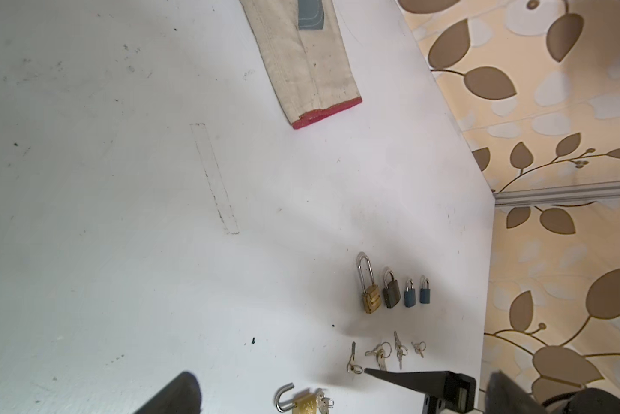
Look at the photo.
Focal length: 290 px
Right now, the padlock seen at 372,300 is 297mm from the gripper tips.
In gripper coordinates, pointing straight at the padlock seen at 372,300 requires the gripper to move down.
